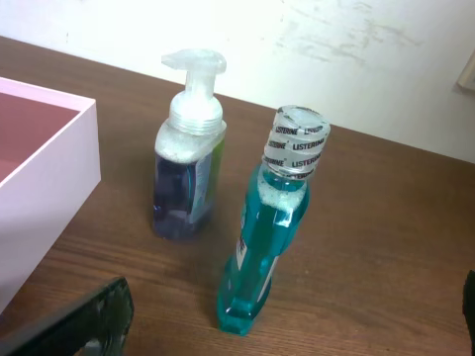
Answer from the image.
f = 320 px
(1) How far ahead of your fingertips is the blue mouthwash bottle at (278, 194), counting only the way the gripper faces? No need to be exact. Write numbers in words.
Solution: nine centimetres
